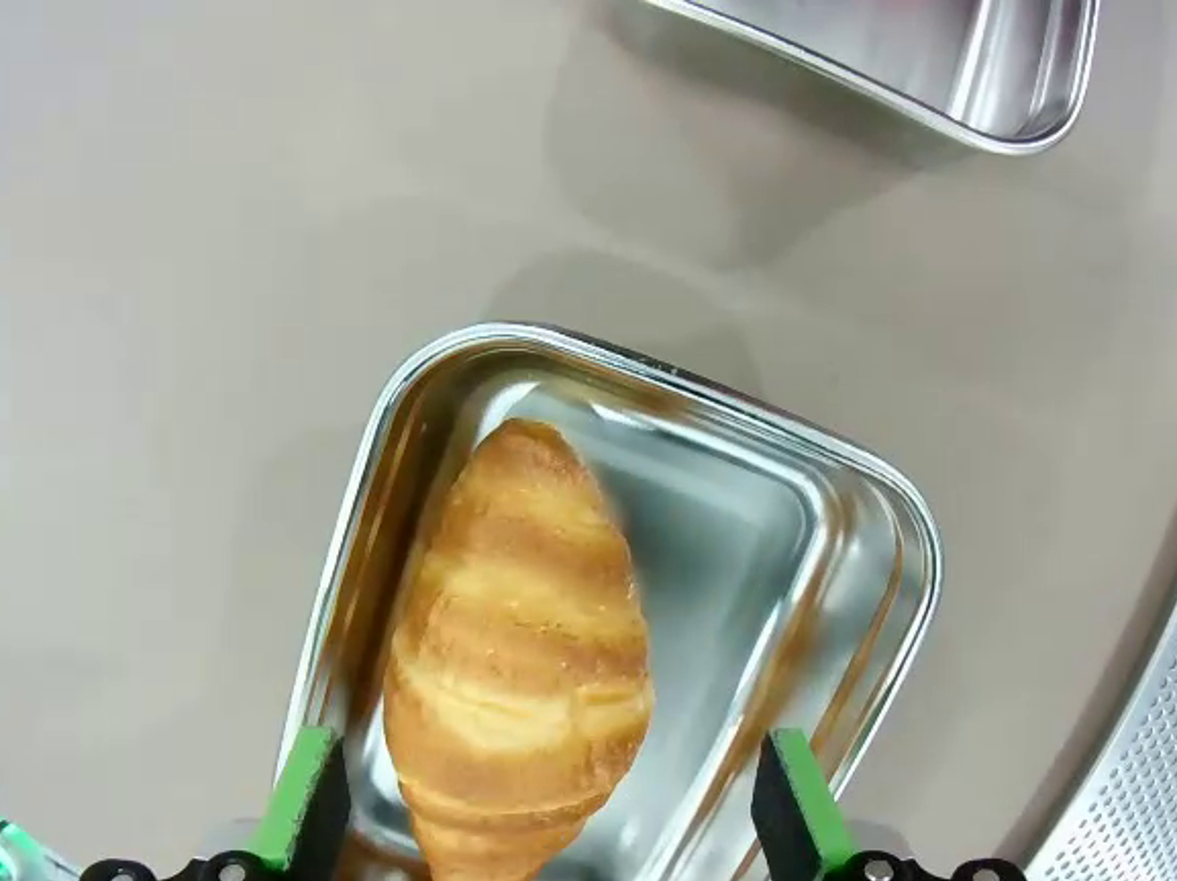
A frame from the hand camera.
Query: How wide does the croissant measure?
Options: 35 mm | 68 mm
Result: 68 mm
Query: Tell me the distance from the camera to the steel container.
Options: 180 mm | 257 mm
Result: 180 mm
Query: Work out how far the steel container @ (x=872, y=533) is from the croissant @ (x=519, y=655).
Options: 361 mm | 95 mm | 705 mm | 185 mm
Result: 95 mm
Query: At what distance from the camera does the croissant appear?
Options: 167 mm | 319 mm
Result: 167 mm
